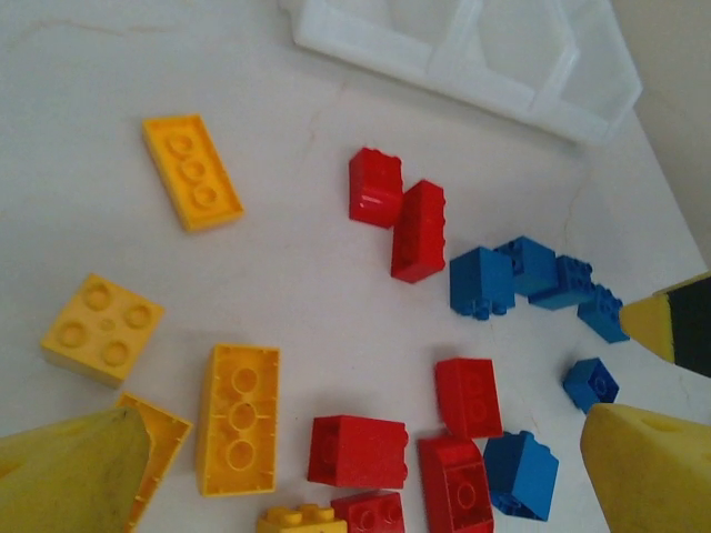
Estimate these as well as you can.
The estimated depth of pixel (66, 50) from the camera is 23.0 cm.
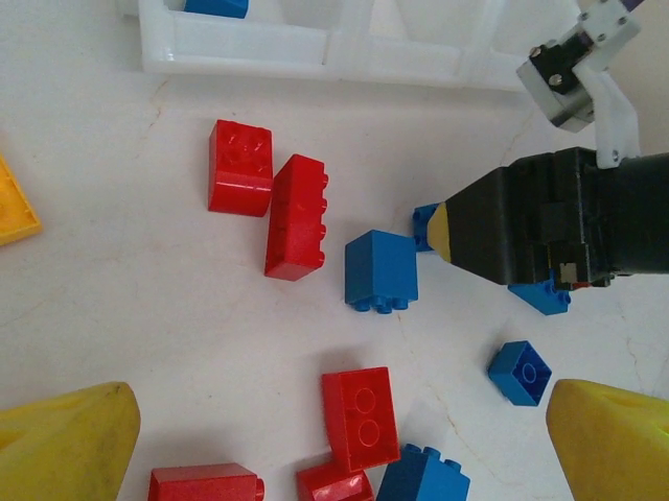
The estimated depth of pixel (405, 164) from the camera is 30.9 cm.
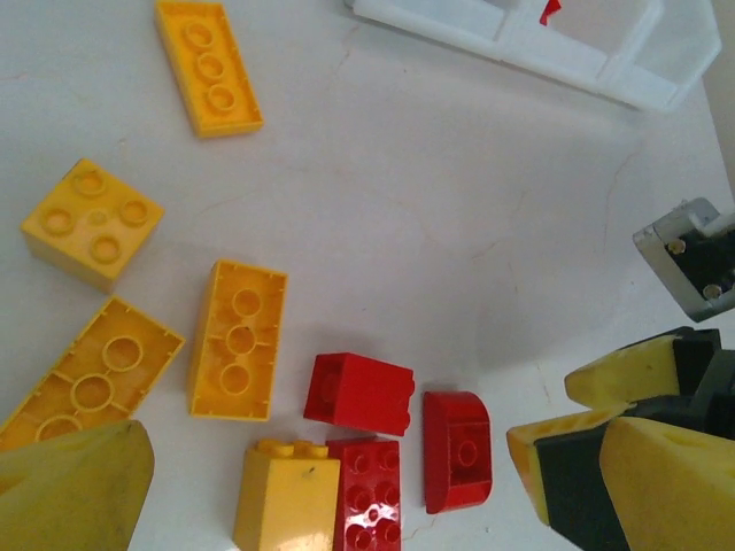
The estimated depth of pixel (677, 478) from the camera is 7.0 cm.
